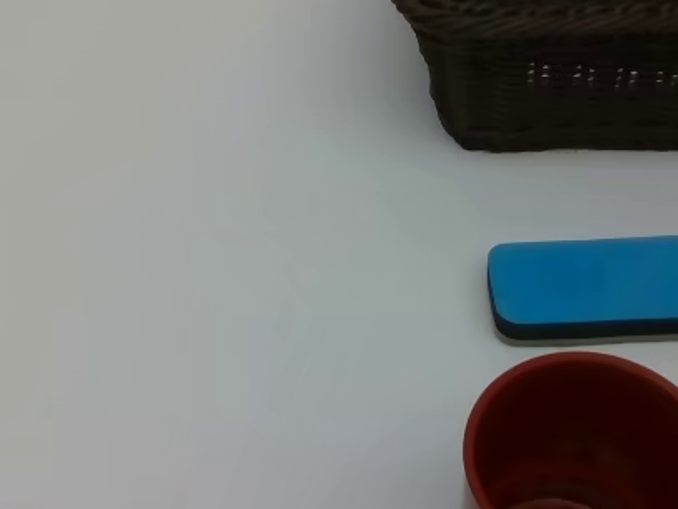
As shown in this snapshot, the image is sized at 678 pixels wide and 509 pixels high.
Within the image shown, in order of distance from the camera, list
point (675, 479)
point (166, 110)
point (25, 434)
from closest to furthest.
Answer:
point (675, 479), point (25, 434), point (166, 110)

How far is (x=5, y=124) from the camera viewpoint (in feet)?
1.922

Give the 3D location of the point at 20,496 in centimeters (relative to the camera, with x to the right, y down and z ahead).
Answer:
(-13.1, 10.0, 42.5)

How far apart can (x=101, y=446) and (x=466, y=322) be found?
175mm

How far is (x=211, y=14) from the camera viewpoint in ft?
2.157

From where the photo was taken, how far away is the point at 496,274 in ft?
1.570

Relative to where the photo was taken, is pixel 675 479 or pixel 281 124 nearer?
pixel 675 479

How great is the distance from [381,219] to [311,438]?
0.451 feet

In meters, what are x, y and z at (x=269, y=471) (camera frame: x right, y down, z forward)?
(-0.029, 0.092, 0.429)

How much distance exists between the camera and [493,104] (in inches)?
20.95

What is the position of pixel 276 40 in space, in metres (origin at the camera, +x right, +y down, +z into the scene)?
(-0.039, -0.133, 0.638)

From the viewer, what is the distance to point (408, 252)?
20.24 inches

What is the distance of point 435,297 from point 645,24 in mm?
162

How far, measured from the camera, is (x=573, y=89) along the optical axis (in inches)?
20.58

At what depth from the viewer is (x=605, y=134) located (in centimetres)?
55.3

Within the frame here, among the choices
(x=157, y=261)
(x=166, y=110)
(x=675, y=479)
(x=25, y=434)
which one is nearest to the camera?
(x=675, y=479)

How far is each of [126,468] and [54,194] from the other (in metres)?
0.178

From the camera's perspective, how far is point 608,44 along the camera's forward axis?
49.5 centimetres

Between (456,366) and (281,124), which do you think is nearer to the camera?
(456,366)

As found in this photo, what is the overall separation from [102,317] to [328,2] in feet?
0.934

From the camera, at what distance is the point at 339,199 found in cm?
54.1

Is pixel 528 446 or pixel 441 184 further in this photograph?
pixel 441 184

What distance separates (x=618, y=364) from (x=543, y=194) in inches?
7.60
